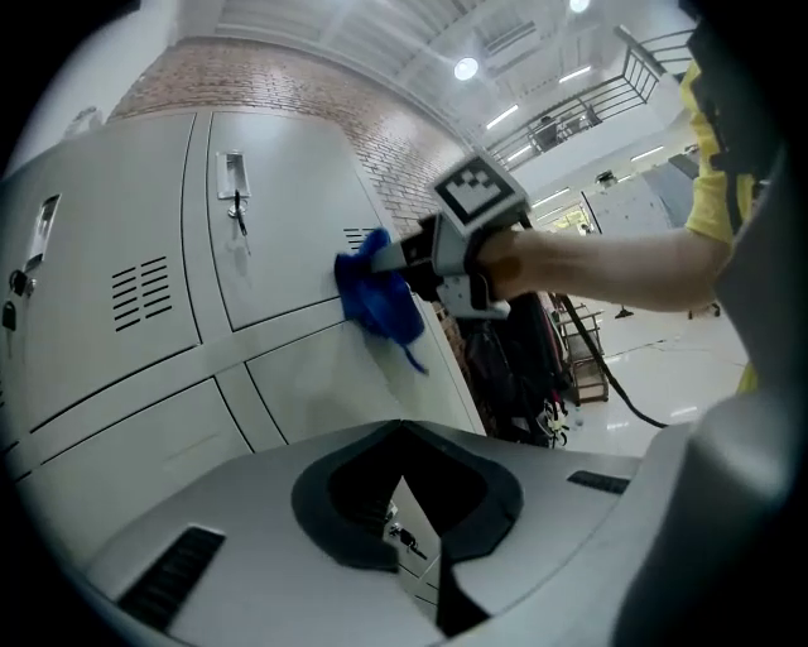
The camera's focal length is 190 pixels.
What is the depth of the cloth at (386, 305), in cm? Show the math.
True size ~ 8.6 cm
Edges: (350, 320), (412, 296)
Size in pixels = sqrt((412 - 350)**2 + (320 - 296)**2) = 66 px
Depth = focal length * true size / size in pixels = 190 * 8.6 / 66 = 24.8 cm
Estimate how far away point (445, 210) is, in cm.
14.8
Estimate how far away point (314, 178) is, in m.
0.25
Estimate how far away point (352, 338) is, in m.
0.23
